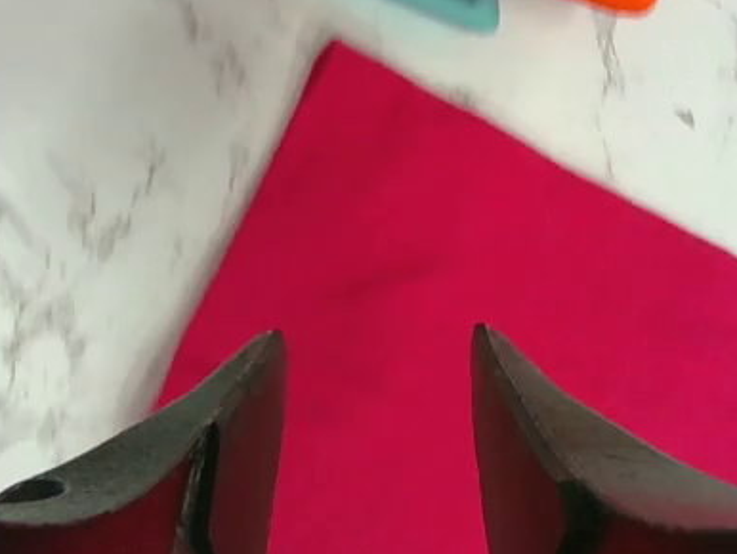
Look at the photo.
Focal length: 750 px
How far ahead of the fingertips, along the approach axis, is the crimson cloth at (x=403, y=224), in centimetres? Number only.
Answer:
10
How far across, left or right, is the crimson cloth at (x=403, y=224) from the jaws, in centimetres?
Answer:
right: 1
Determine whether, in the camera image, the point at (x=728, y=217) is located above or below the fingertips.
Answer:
above
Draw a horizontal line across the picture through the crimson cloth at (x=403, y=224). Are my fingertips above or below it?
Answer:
below
